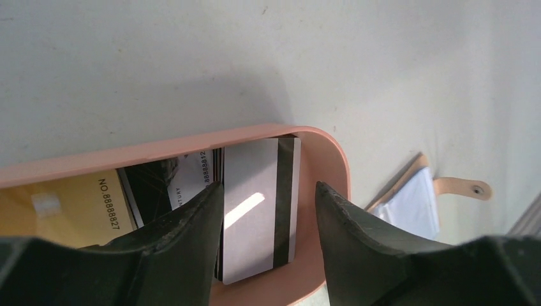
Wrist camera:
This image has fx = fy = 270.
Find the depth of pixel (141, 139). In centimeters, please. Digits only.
14.0

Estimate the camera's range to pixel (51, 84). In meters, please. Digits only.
0.119

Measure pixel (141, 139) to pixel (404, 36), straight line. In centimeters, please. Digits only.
22.4

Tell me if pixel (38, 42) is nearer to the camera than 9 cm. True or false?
False

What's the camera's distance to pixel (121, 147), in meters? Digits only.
0.136

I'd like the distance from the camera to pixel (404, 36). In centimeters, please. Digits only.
23.3

